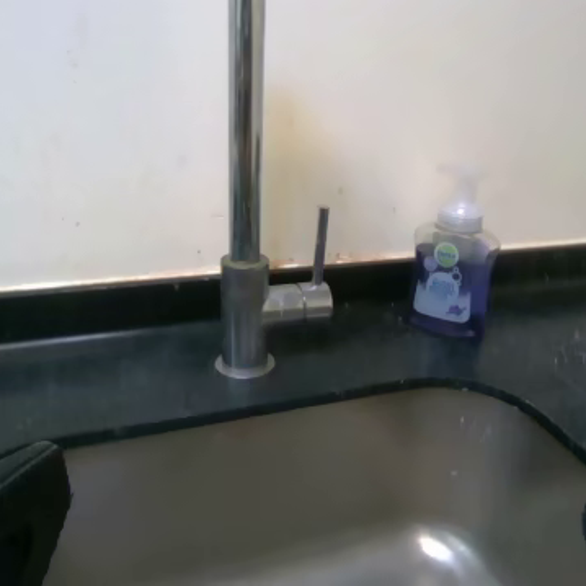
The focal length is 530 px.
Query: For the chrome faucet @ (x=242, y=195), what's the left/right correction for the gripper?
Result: 7.7 cm left
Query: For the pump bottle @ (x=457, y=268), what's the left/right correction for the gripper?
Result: 8.9 cm right
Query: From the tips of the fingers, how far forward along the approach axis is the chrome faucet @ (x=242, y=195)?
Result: 27.2 cm
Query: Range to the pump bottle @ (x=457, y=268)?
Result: 45.8 cm
